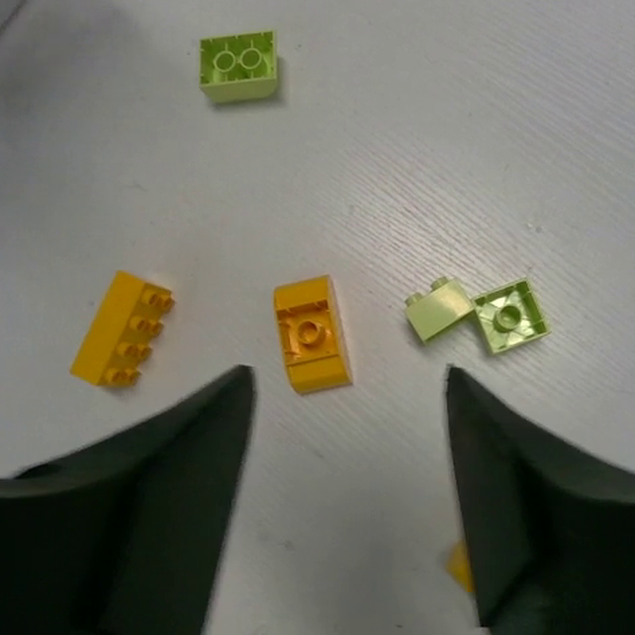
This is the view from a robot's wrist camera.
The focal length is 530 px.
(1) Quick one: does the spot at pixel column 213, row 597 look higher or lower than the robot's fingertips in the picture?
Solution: lower
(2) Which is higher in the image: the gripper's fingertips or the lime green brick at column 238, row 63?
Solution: the lime green brick at column 238, row 63
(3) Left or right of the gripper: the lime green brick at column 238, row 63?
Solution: left
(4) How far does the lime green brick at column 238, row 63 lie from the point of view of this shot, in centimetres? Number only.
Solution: 31.4
